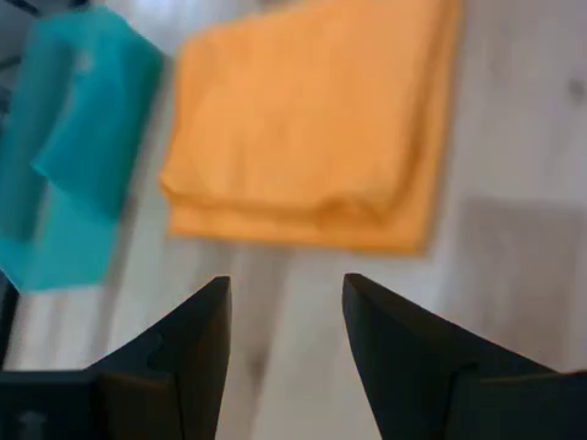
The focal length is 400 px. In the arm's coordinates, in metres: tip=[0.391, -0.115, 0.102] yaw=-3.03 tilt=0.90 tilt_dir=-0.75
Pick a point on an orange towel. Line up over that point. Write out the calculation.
Orange towel: at (306, 158)
Spot straight below the gripper: (413, 312)
Error right in the image ≈ -0.045 m
Error up in the image ≈ 0.089 m
Image right, in the arm's axes = (cos(yaw), sin(yaw)) = (cos(-3.03), sin(-3.03)) = (-0.994, -0.111)
Image up, in the arm's axes = (-sin(yaw), cos(yaw)) = (0.111, -0.994)
Move = error right × image right + error up × image up = -0.045 × (-0.994, -0.111) + 0.089 × (0.111, -0.994) = (0.055, -0.083) m
Goal = tip + move = (0.391, -0.115) + (0.055, -0.083) = (0.446, -0.198) m
Distance to move = √(0.055² + (-0.083)²) = 0.100 m
Already lined up (within 0.02 m)? 0.100 ≥ 0.02, so no
